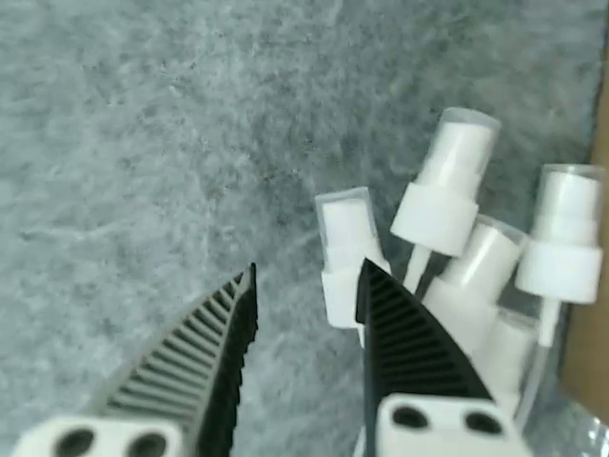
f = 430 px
The camera sees the spot at pixel 137,215 at a depth of 13.7 centimeters.
The spot at pixel 516,230 has a depth from the camera of 13.7 centimeters.
In this image, the depth of the spot at pixel 245,307 is roughly 11.6 centimeters.
The spot at pixel 94,105 lies at roughly 13.2 centimeters from the camera.
In the real scene, the spot at pixel 541,377 and the spot at pixel 83,367 are separated by 15.6 centimeters, point to point.
Relative to the camera, the spot at pixel 50,360 sits at a depth of 14.5 centimeters.
